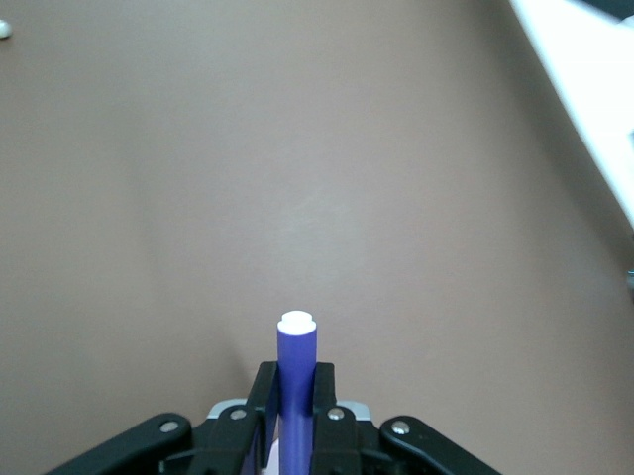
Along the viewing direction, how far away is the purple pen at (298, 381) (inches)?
Its depth is about 6.1 in.
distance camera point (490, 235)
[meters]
Maybe 0.426 m.
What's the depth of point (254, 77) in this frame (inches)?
I'd say 16.6 in.
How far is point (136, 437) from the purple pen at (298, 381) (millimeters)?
approx 65 mm
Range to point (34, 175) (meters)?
Estimated at 0.377 m.
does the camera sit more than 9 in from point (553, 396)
Yes.
